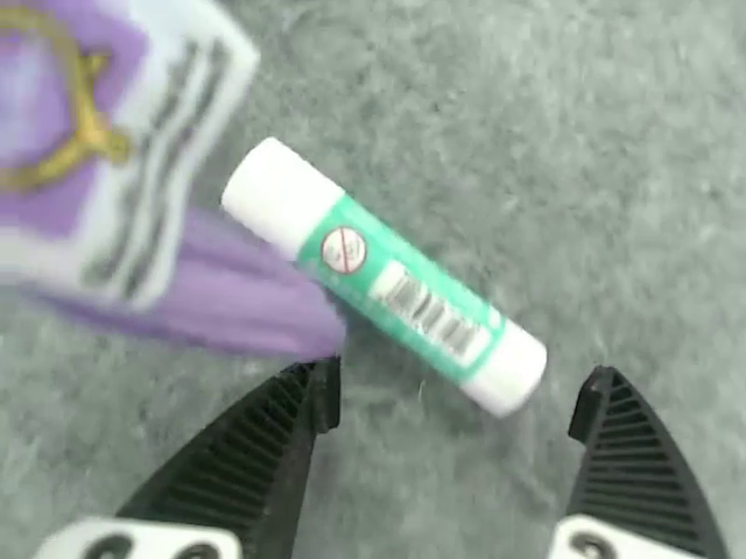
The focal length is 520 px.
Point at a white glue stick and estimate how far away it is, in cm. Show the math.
Position in the image: (275, 192)
Edge pixels: (360, 312), (411, 245)
Size in the image = √((411 − 360)² + (312 − 245)²) = 84 px
Physical size ≈ 1.9 cm
Distance from the camera = focal length × physical size / size in the image = 520 × 1.9 / 84 = 11.8 cm
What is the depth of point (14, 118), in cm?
12.6
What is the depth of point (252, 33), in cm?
13.4
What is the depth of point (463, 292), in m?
0.12
